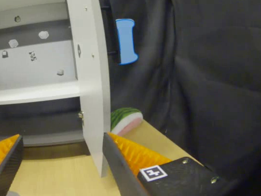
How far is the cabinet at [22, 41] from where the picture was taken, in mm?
555 mm
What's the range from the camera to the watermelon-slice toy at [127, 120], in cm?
82.2 cm
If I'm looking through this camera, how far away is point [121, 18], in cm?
83.7 cm
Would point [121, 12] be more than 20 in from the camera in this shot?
yes
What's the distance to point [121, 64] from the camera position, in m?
0.962 m
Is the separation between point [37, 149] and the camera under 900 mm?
yes
